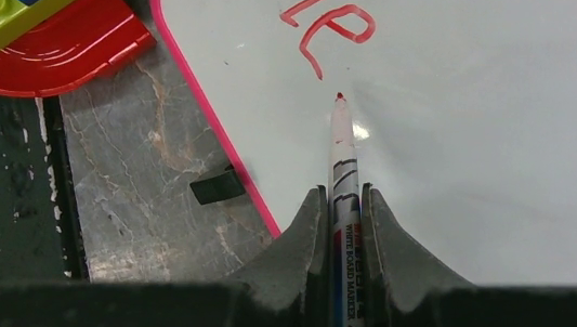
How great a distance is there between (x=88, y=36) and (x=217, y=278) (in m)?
0.140

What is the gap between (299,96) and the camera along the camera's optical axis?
20.8cm

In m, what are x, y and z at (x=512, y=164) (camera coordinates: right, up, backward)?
(0.087, 0.000, -0.171)

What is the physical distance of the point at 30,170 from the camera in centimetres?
25.6

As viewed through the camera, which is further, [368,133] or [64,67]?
[64,67]

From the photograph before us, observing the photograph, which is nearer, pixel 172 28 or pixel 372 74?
pixel 372 74

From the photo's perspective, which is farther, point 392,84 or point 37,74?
point 37,74

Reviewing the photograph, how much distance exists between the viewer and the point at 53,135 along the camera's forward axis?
25.8 cm

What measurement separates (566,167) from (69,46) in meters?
0.223

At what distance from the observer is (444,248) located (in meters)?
0.199

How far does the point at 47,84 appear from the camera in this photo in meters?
0.232

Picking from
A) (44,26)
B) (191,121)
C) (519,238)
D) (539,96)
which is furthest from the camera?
(191,121)

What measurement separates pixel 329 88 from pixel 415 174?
0.052 meters

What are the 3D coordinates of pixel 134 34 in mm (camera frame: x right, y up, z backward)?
(-73, 63, -235)

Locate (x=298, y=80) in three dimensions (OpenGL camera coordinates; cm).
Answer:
(0.5, 3.6, -20.6)

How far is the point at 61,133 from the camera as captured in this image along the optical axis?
0.259 meters

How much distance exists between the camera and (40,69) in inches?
9.12

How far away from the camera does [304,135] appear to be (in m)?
0.214

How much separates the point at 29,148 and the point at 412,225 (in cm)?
19.5

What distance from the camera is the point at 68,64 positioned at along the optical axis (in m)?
0.233

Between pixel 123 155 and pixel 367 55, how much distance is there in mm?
145

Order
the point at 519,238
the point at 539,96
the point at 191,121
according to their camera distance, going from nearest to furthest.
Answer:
1. the point at 539,96
2. the point at 519,238
3. the point at 191,121

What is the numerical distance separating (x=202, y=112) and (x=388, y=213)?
0.150 m
